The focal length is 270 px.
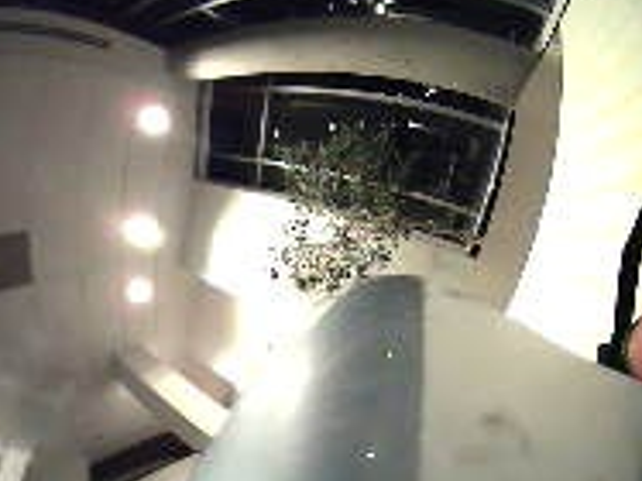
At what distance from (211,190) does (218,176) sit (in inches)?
11.84

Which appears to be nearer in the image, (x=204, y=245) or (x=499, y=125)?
(x=499, y=125)

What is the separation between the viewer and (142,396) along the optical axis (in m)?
2.823

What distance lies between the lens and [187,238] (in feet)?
12.234

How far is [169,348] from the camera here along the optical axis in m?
3.929

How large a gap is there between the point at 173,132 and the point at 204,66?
100.3 centimetres

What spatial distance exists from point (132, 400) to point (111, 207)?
10.673 ft

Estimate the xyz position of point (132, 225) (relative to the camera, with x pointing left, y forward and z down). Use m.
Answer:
(2.374, 2.928, -0.273)

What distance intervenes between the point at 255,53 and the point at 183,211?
7.789 feet

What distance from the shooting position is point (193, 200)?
366.9 centimetres

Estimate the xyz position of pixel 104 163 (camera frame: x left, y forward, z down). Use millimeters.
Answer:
(2363, 2393, -953)

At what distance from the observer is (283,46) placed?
2108 millimetres

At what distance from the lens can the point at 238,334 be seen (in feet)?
11.780

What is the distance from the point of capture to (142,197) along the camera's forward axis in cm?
296.2

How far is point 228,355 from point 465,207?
379.7 centimetres

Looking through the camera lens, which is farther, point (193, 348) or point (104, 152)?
point (193, 348)

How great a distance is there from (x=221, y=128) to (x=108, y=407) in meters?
4.673

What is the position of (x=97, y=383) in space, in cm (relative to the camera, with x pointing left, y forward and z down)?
(330.0, 273.6, 195.5)

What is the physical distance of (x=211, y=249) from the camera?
3.539 metres

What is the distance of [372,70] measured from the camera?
196.8 cm
